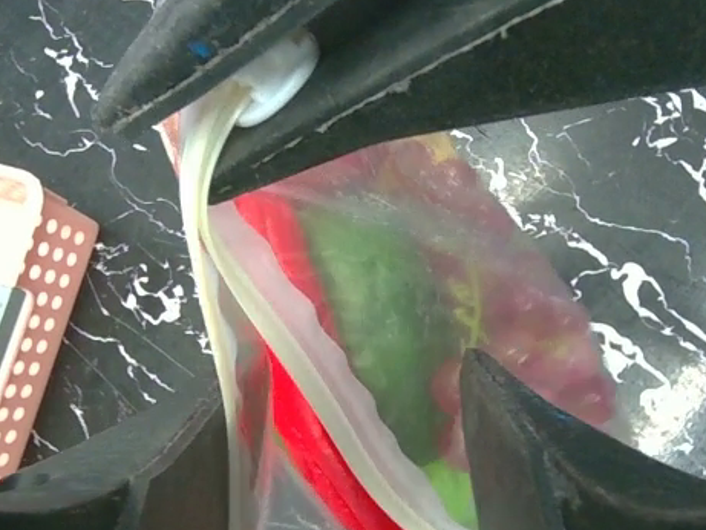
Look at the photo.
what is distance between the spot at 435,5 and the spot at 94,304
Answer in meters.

Roughly 0.419 meters.

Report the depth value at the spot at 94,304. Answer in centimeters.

The camera is 44.9 centimeters from the spot at 94,304.

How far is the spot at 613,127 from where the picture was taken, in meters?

0.405 meters.

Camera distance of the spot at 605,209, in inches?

I'd say 15.6 inches.

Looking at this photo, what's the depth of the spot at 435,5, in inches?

Somewhere near 3.0 inches.

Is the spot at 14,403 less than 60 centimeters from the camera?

yes

